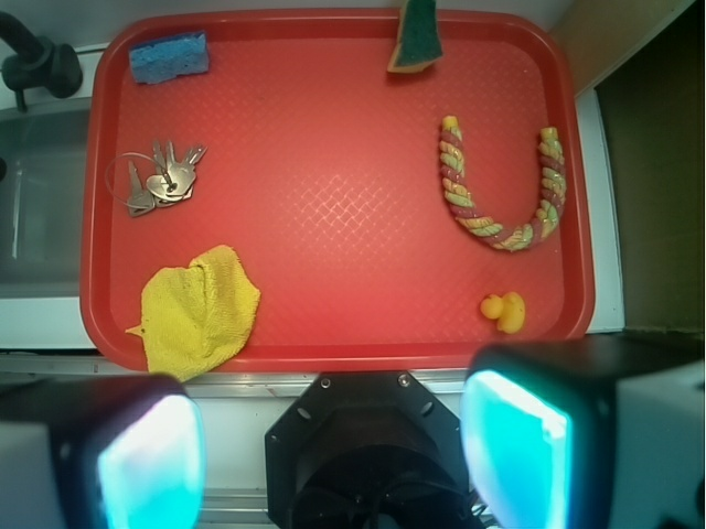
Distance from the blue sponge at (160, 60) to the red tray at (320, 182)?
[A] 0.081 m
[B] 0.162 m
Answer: [B]
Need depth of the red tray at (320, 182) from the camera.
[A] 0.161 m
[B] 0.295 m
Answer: [B]
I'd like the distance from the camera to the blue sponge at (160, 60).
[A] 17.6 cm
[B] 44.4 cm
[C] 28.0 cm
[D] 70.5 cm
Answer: [C]
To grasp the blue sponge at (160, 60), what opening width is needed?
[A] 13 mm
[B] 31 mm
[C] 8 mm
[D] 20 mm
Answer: [B]
